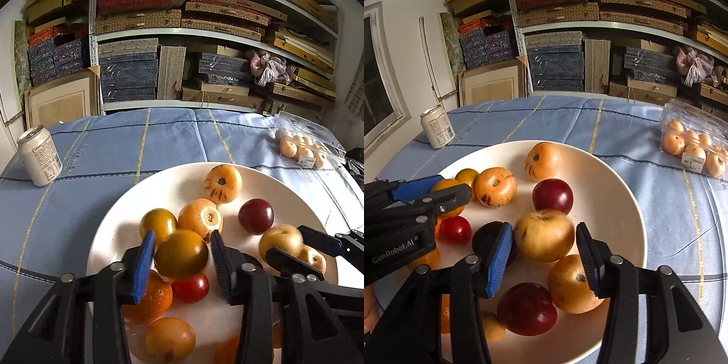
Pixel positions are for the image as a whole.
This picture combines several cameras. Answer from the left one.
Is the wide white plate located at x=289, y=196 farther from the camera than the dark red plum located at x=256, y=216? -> yes
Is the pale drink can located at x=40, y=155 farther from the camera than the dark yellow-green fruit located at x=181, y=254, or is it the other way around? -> the pale drink can
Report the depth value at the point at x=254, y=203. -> roughly 17.0 centimetres
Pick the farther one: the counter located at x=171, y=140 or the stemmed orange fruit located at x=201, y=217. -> the counter
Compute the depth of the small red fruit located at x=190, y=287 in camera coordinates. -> roughly 11.5 centimetres
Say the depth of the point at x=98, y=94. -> roughly 93.3 centimetres
